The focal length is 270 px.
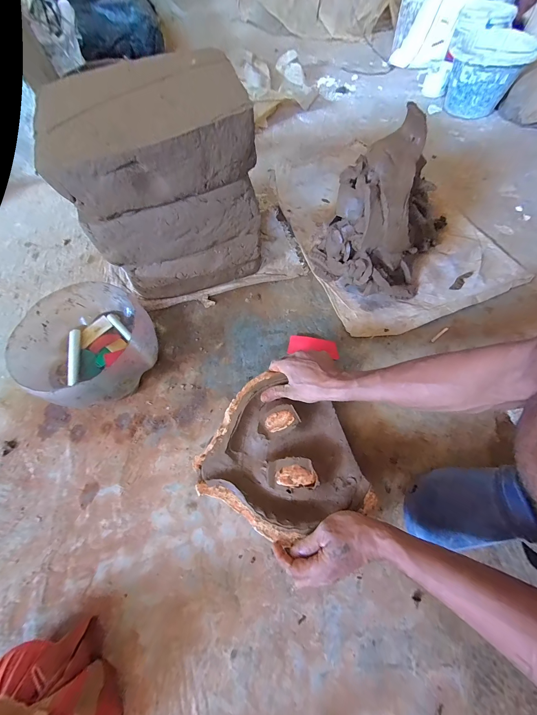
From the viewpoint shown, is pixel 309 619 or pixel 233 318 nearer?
pixel 309 619

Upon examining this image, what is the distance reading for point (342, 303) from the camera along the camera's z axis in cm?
62.6

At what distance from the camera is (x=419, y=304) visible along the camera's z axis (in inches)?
23.87

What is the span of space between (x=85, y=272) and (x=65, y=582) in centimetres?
69.3

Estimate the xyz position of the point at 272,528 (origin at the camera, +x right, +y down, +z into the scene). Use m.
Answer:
(0.006, 0.255, 0.398)

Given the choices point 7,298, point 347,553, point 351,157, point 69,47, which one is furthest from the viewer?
point 69,47

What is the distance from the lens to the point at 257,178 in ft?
2.822

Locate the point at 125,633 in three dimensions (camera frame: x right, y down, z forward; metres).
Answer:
(-0.211, 0.409, 0.400)

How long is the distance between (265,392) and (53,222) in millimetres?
894

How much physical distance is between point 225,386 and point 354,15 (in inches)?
76.10

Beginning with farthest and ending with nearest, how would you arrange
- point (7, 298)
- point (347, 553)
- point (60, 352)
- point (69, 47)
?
point (69, 47), point (7, 298), point (60, 352), point (347, 553)

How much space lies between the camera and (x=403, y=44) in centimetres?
112.4

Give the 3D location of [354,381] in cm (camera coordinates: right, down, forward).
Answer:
(13.0, 3.6, 39.9)

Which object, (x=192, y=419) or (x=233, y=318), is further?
(x=233, y=318)

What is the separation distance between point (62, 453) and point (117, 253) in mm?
395

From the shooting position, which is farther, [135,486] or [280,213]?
[280,213]

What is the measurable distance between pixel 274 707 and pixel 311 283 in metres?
0.725

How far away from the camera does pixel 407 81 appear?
1.030 metres

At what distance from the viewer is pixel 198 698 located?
36.3 cm

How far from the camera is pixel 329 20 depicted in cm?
131.0

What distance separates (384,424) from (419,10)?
165.9cm

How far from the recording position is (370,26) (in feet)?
4.267

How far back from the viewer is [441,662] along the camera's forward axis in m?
0.358
